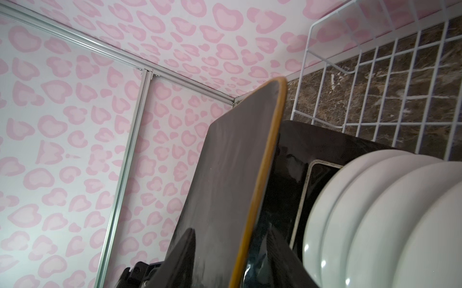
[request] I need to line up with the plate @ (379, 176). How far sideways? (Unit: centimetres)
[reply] It's 14.1 cm right.
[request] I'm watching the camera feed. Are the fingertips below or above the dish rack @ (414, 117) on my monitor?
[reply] In the picture, the fingertips are below the dish rack @ (414, 117).
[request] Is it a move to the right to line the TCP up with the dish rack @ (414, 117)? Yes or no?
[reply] yes
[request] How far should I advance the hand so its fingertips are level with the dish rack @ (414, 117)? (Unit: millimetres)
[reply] 181 mm from the fingertips.
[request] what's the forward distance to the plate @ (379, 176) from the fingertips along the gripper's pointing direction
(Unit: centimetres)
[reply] Roughly 6.3 cm ahead of the tips.
